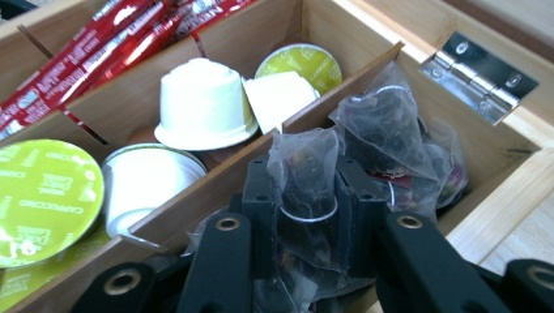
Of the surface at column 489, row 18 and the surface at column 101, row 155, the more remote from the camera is the surface at column 101, row 155.
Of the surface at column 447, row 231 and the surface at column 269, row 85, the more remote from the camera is the surface at column 269, row 85.
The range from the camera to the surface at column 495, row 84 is 4.6 inches.
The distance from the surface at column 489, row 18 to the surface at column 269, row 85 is 3.7 inches.
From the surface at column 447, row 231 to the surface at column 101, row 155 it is 6.5 inches.
